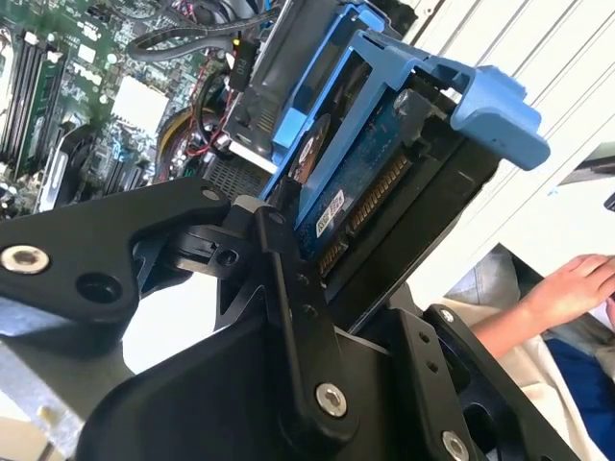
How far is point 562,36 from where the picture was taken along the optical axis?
1.193ft

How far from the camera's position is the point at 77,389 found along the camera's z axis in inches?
2.39

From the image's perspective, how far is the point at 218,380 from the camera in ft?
0.220

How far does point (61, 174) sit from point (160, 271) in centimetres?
31.6

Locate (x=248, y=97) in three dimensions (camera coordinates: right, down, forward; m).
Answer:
(-0.038, -0.087, 0.252)

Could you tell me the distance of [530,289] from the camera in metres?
0.723

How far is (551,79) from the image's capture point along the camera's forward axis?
15.11 inches

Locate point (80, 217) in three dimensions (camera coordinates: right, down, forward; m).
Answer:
(-0.046, -0.002, 0.078)

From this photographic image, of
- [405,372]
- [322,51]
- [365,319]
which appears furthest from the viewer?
[322,51]

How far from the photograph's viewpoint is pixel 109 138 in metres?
0.399

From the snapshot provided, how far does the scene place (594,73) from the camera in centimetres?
38.0

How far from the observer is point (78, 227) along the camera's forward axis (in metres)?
0.075

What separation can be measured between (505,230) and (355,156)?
435 mm

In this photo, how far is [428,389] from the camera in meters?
0.079

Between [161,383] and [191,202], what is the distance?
51 millimetres

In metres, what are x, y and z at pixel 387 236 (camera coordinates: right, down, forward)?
(0.022, 0.002, 0.103)

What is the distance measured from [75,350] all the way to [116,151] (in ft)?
1.289

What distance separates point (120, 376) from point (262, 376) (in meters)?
0.025

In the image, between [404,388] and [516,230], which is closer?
[404,388]

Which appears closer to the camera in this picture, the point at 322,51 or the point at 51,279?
the point at 51,279

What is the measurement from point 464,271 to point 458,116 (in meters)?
0.476

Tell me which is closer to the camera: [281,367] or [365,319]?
[281,367]

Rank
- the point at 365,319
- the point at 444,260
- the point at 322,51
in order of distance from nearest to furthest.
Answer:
the point at 365,319 → the point at 322,51 → the point at 444,260
